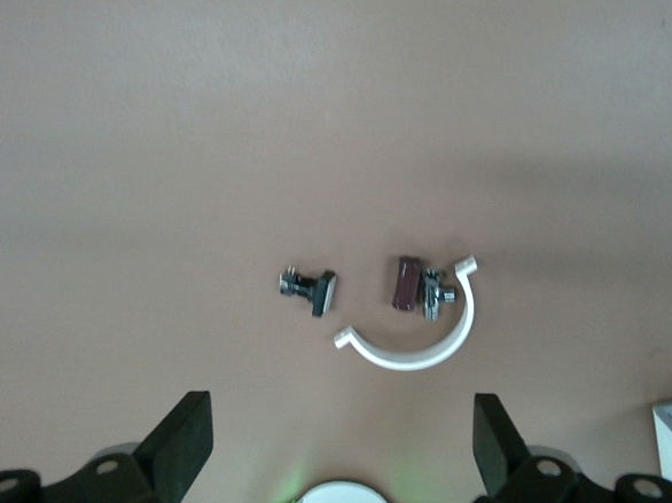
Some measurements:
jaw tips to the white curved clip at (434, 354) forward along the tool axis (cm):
38.2
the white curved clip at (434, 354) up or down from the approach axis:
down
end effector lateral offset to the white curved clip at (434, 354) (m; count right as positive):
0.089
